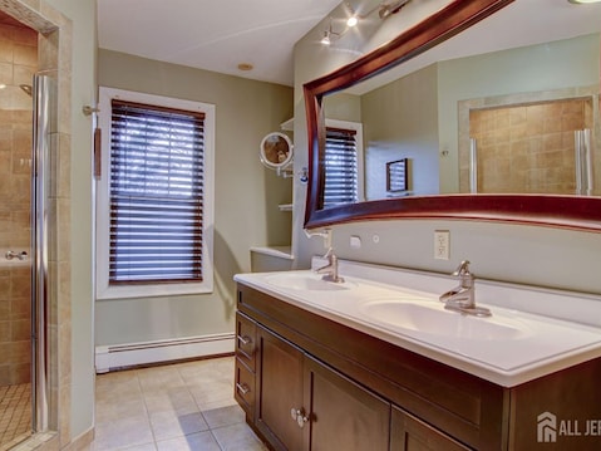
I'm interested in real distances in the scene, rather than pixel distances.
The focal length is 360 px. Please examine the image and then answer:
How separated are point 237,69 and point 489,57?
2262 millimetres

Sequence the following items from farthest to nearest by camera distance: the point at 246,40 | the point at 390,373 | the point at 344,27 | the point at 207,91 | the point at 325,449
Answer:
1. the point at 207,91
2. the point at 246,40
3. the point at 344,27
4. the point at 325,449
5. the point at 390,373

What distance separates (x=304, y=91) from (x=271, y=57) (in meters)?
0.75

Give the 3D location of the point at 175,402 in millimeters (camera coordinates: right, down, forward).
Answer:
(-843, 1182, 2353)

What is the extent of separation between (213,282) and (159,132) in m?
1.38

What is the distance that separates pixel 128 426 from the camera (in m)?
2.04

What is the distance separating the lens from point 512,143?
4.55 ft

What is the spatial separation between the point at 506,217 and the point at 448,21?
846mm

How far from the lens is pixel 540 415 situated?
88 centimetres

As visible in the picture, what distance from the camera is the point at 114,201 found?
2813 millimetres

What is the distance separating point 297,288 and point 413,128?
95 centimetres

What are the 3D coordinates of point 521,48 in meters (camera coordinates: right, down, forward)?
(0.76, -0.62, 1.34)

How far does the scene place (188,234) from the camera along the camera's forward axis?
3129mm

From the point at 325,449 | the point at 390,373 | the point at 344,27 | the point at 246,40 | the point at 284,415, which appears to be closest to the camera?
the point at 390,373

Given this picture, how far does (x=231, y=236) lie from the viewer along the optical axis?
129 inches

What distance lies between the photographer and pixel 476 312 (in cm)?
132

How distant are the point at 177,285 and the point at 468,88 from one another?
101 inches

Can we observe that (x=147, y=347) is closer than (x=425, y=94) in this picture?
No

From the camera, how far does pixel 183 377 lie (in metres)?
2.74

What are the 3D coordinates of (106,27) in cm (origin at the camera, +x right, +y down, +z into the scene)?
(-137, -139, 243)

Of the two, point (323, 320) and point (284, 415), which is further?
point (284, 415)

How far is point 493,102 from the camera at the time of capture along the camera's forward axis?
1432 millimetres
